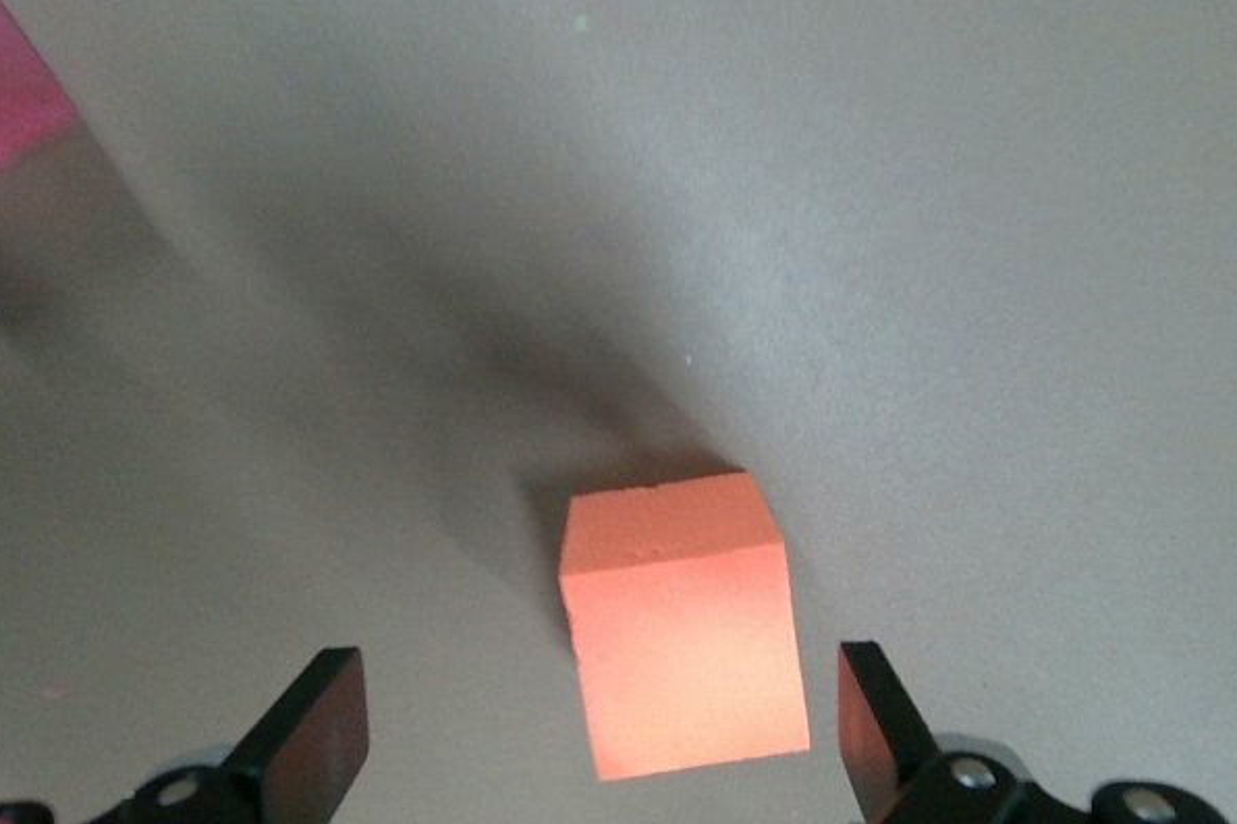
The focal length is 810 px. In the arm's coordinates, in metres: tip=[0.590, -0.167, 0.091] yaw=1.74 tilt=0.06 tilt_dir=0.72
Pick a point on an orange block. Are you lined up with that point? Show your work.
Orange block: pixel (673, 571)
Going straight down, the gripper lands at: (607, 576)
Offset right in the image: about 0.016 m
Offset up in the image: about 0.001 m
Image right, in the arm's axes = (cos(yaw), sin(yaw)) = (cos(1.74), sin(1.74)) = (-0.168, 0.986)
Image up, in the arm's axes = (-sin(yaw), cos(yaw)) = (-0.986, -0.168)
Move = offset right * image right + offset up * image up = 0.016 * (-0.168, 0.986) + 0.001 * (-0.986, -0.168) = (-0.004, 0.016) m
Goal = tip + move = (0.590, -0.167) + (-0.004, 0.016) = (0.586, -0.151) m
Distance to move = sqrt((-0.004)^2 + 0.016^2) = 0.016 m
Lined up (within 0.02 m)? 0.016 < 0.02, so yes
